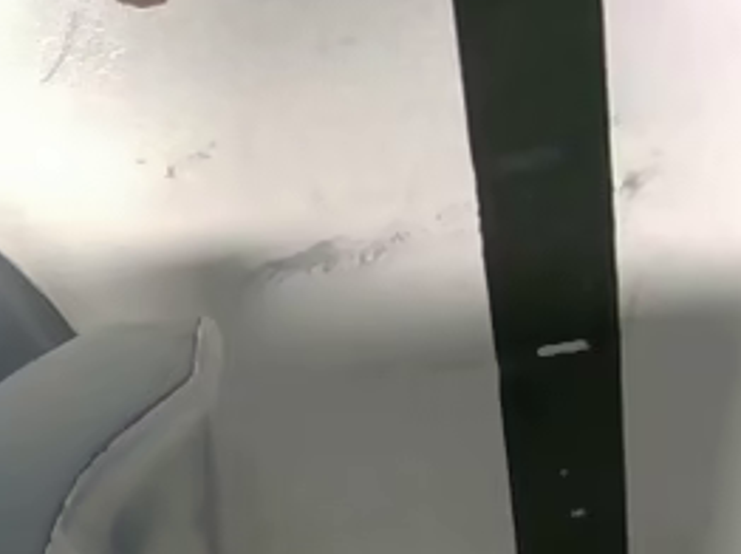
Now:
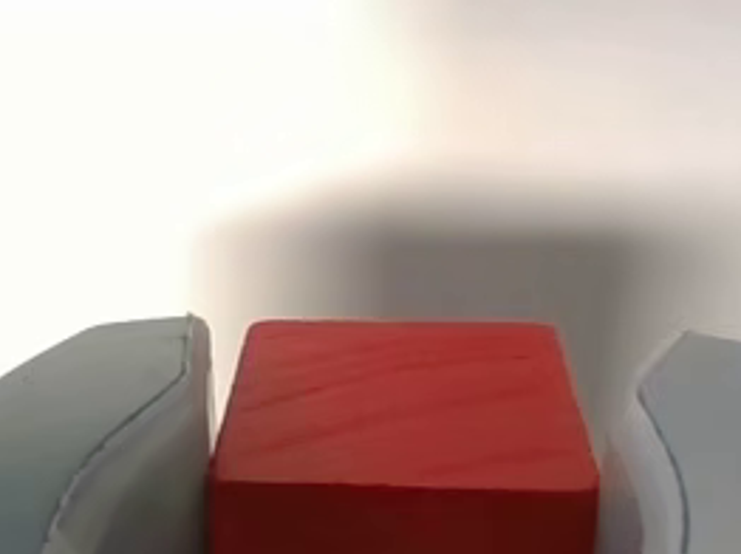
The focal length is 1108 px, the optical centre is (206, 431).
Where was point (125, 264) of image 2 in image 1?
out of view
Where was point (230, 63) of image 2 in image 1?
out of view
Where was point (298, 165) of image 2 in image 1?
out of view
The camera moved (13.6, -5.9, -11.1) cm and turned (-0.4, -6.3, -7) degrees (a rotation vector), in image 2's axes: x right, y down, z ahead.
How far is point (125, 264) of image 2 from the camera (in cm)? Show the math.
In image 1: out of view, so can't triangulate
Depth by eye ≈ 21.8 cm
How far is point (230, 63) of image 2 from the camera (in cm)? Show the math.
In image 1: out of view, so can't triangulate
Depth by eye ≈ 19.4 cm
